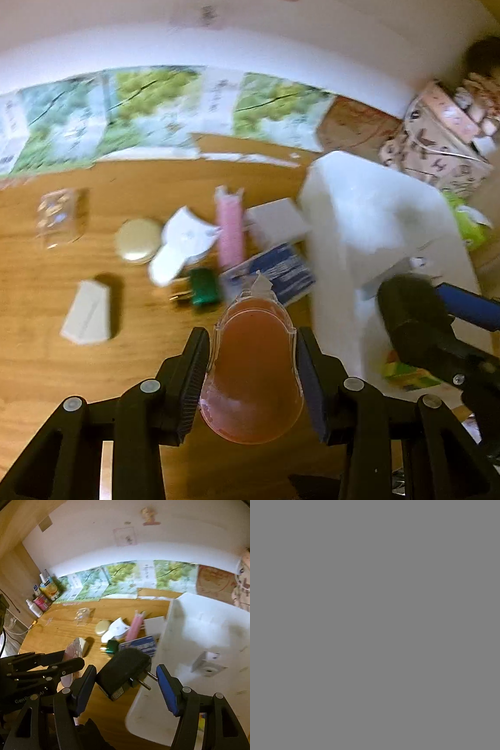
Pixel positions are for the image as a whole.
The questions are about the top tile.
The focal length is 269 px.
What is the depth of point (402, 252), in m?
0.376
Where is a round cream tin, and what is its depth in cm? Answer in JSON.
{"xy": [138, 241], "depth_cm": 26.1}
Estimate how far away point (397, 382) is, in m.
0.261
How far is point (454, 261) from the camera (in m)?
0.313
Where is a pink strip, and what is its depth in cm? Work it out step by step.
Position in the image: (229, 228)
Opposite edges: (218, 228), (244, 227)
Size in the image = √((244 - 218)² + (228 - 227)²) = 26 px
Physical size ≈ 2.8 cm
Depth = focal length × physical size / size in the image = 269 × 2.8 / 26 = 29.0 cm
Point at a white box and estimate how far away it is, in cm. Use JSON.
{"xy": [88, 313], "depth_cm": 20.8}
